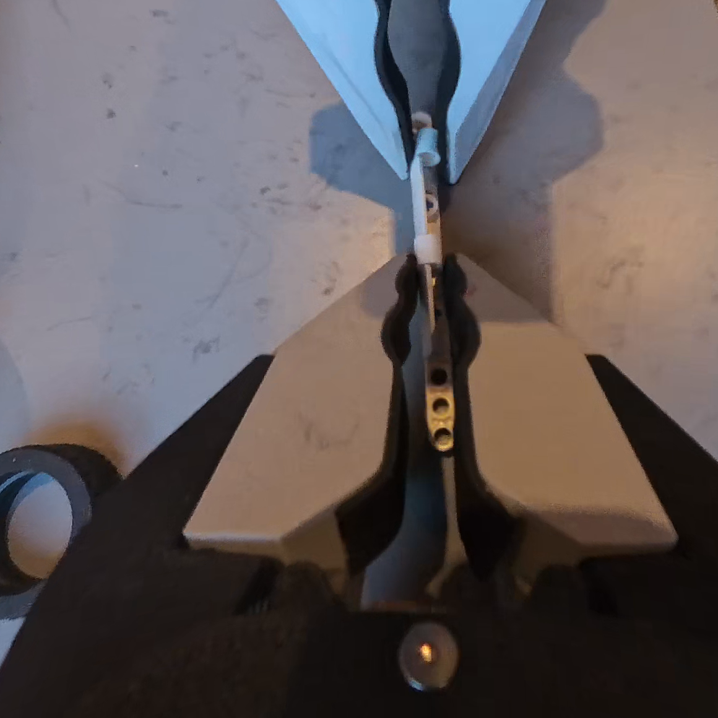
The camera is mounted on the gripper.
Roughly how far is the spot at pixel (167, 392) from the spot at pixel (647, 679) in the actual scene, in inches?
Close to 5.7 in.
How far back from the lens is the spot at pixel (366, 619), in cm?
Its depth is about 5.6 cm.
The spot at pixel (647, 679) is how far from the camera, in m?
Estimated at 0.048 m.
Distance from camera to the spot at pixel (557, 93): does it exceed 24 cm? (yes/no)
no
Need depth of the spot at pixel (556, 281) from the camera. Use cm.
The depth is 14.2 cm.
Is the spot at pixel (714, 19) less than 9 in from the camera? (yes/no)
yes
